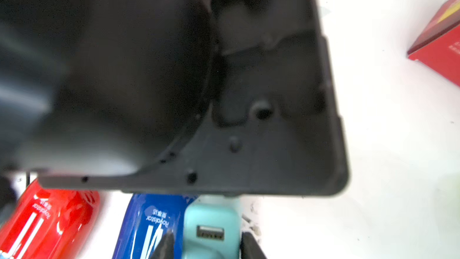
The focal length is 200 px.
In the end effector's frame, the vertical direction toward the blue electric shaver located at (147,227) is down.
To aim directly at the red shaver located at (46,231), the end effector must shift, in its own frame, down.
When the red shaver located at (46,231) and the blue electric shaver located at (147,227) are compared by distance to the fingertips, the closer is the blue electric shaver.
